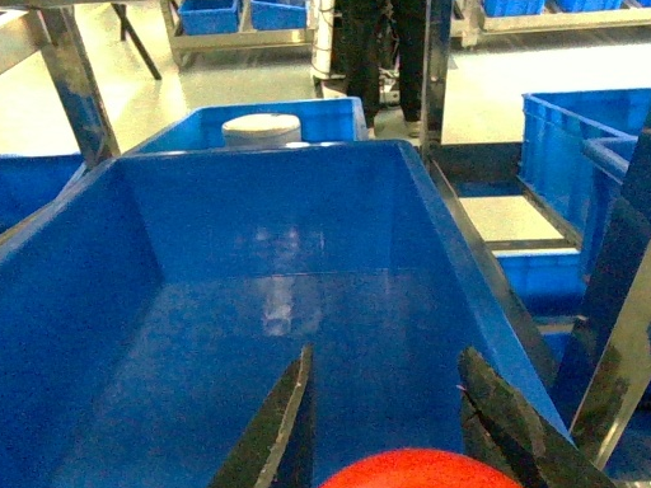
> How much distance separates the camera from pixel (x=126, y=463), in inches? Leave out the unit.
16.8
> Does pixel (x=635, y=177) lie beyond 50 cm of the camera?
no
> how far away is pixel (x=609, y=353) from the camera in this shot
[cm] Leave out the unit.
29.9
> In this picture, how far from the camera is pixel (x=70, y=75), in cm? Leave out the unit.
92.5
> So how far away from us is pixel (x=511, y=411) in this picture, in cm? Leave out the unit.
7.5
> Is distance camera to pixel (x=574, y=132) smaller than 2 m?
yes
